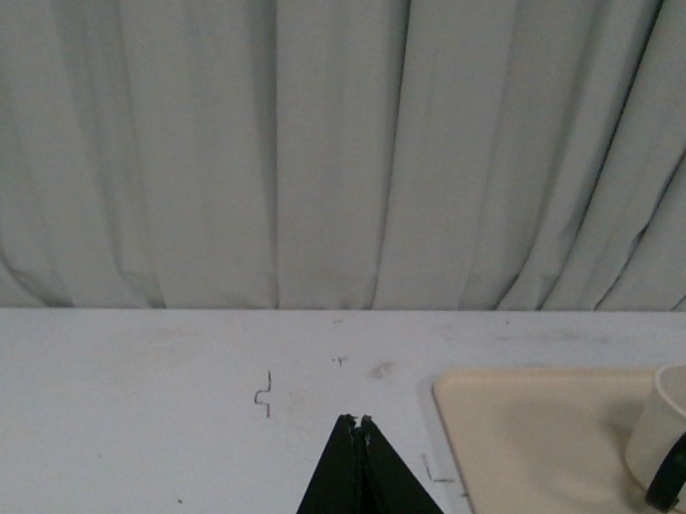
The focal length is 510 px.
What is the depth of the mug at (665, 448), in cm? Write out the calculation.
Physical span: about 11.2 cm
Edges: (665, 366), (665, 512)
Span in pixels = 512 - 366 = 146 px
Depth = focal length * physical span / span in pixels = 510 * 11.2 / 146 = 39.1 cm
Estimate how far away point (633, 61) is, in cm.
46.9
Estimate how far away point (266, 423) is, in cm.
47.4
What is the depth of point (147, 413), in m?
0.48
